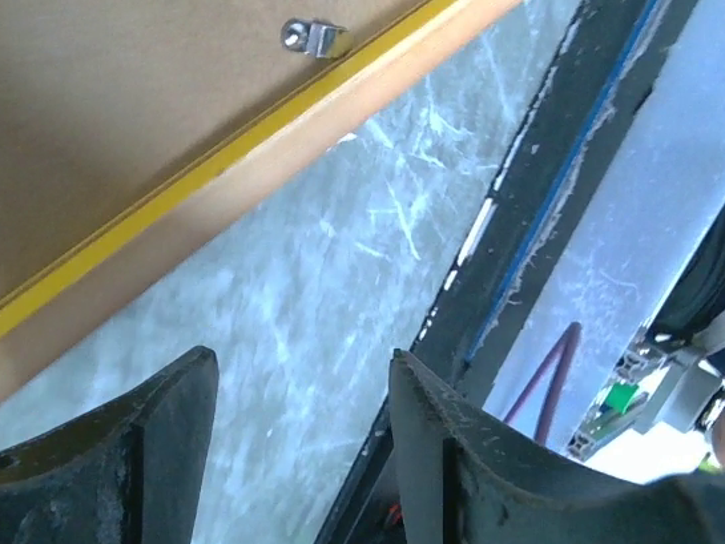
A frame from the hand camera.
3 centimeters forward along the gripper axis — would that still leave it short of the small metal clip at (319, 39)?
Yes.
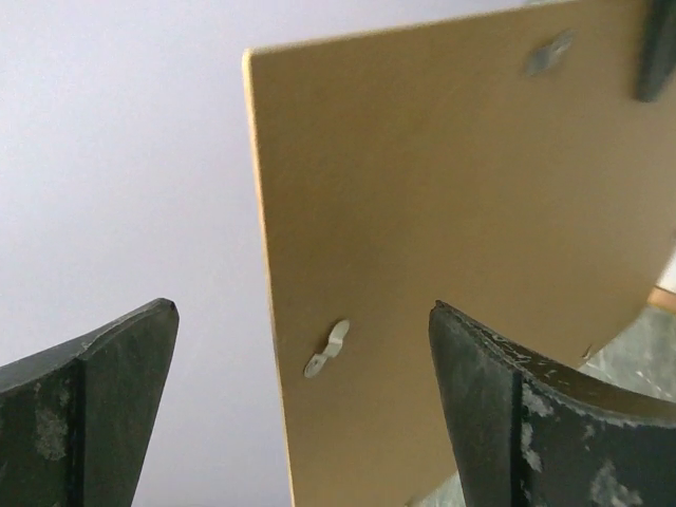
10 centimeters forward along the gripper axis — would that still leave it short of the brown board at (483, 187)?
No.
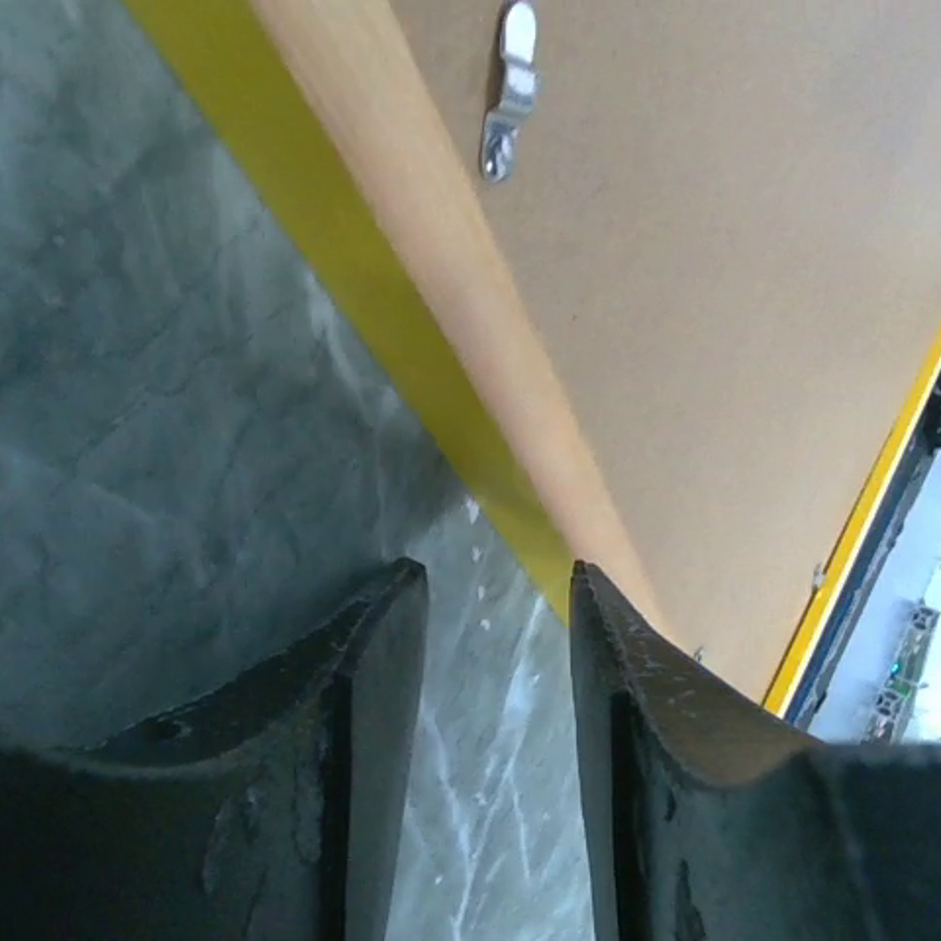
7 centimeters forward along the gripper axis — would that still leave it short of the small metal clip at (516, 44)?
No.
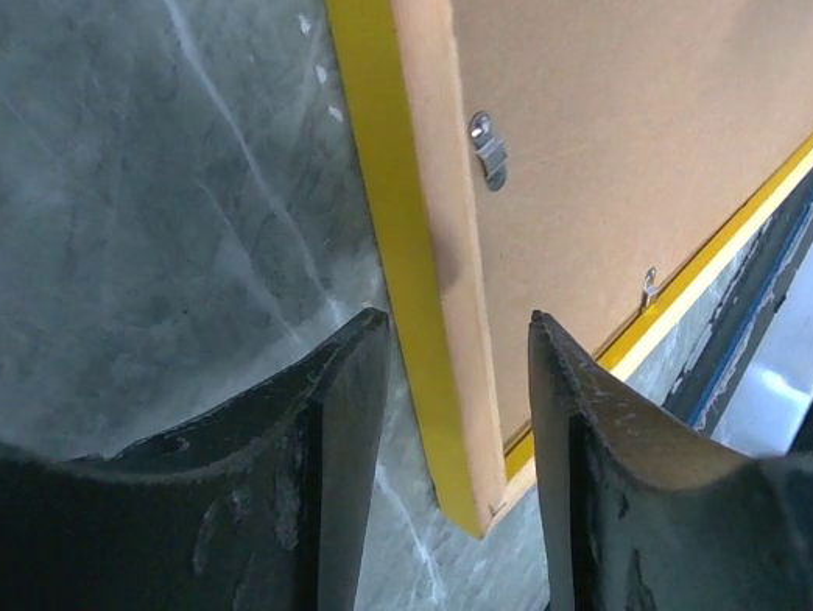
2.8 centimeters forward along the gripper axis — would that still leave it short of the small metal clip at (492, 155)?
Yes.
